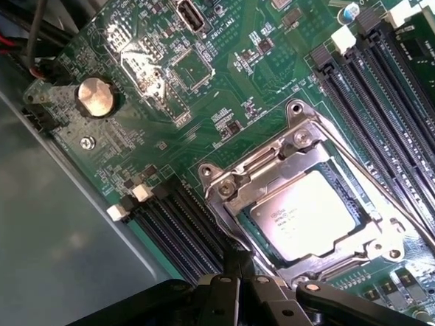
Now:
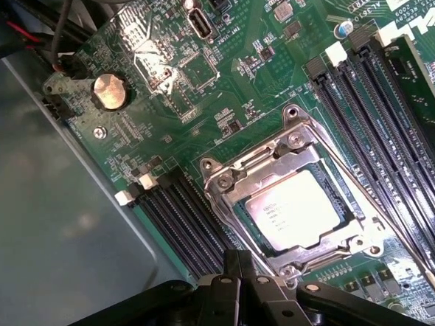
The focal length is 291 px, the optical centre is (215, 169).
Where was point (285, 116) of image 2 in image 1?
[289, 113]
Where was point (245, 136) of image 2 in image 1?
[246, 137]
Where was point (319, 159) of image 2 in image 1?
[329, 158]
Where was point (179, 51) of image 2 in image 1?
[169, 48]
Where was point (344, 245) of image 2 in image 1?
[361, 250]
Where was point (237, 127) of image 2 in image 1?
[236, 128]
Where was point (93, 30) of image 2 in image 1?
[74, 32]
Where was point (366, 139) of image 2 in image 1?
[378, 133]
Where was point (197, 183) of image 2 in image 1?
[197, 191]
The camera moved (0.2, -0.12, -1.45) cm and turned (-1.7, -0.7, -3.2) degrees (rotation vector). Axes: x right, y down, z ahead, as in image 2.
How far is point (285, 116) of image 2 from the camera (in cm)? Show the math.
In image 1: (289, 113)
Lens distortion: small
With the camera's turn undone = (289, 113) rotated by (1.7, 0.7, 3.2) degrees = (297, 108)
Disparity in x = 297 - 285 = 12 px
Pixels from centre = 297 - 215 = 82 px
Depth = (focal length * move right - pixels from centre * move ahead) / disparity = (291 * 0.2 - 82 * (-1.45)) / 12 = (58.2 - (-118.9)) / 12 = 177.1 / 12 = 14.8 cm
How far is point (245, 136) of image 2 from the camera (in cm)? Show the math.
In image 1: (246, 137)
Lens distortion: small
With the camera's turn undone = (246, 137) rotated by (1.7, 0.7, 3.2) degrees = (252, 130)
Disparity in x = 252 - 245 = 7 px, too small to triangulate
Estimated depth ≈ 16.3 cm
